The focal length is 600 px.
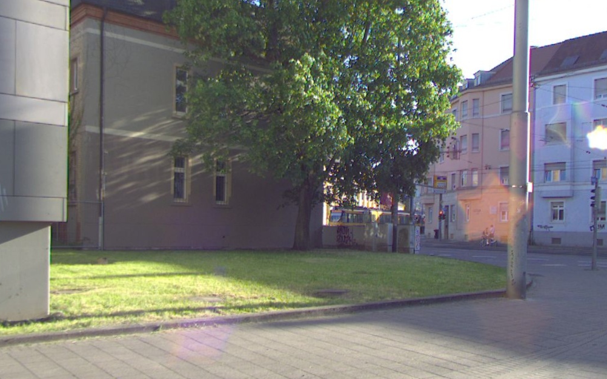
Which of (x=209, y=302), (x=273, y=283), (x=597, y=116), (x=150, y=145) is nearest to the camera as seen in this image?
(x=209, y=302)

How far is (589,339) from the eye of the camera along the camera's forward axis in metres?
8.34

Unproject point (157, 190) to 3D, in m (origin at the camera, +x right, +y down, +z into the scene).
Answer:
(-6.61, 0.04, 27.20)

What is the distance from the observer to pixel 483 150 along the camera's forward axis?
196ft

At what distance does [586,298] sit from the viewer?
505 inches

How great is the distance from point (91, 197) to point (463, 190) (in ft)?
144

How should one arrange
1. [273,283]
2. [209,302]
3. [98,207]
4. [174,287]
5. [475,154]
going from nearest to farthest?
1. [209,302]
2. [174,287]
3. [273,283]
4. [98,207]
5. [475,154]

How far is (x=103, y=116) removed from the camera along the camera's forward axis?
2573 cm

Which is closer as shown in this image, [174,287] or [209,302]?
[209,302]

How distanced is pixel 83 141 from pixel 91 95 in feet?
6.15

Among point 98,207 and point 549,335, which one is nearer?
point 549,335

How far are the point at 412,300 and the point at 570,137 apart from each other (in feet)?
154

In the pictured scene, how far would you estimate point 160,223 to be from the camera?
27.3 meters

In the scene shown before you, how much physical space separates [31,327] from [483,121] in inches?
2258

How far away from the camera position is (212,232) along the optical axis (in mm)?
28975

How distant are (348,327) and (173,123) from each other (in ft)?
68.5

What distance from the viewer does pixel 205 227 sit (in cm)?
2875

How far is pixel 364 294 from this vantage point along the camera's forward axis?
38.4 ft

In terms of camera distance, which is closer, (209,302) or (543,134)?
(209,302)

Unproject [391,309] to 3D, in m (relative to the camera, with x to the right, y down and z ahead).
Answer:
(1.52, 2.01, 10.35)

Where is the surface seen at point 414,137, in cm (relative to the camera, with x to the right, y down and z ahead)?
(519, -229, 2836)

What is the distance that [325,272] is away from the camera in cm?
1584

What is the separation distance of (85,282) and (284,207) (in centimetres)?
2008
